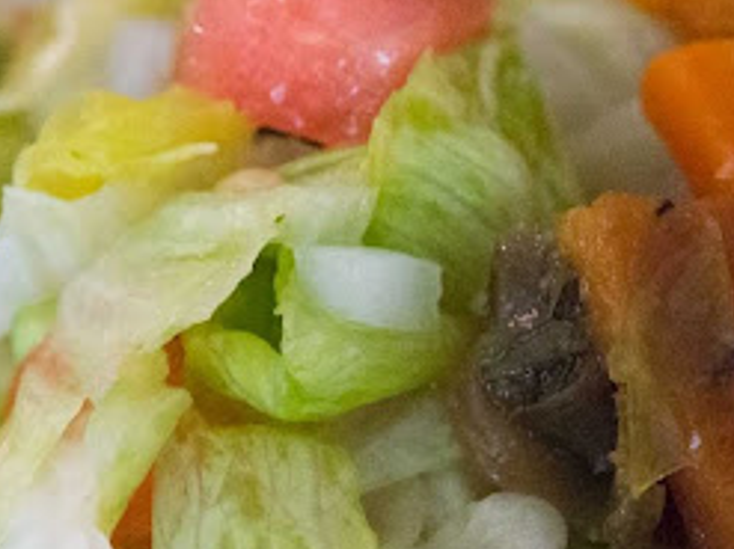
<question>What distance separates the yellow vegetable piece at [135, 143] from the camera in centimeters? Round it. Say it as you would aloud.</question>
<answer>twenty-one centimetres</answer>
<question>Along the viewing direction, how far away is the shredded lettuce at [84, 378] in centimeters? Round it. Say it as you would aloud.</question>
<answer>twenty centimetres</answer>
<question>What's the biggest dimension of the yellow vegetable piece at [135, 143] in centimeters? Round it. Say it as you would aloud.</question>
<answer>two centimetres</answer>
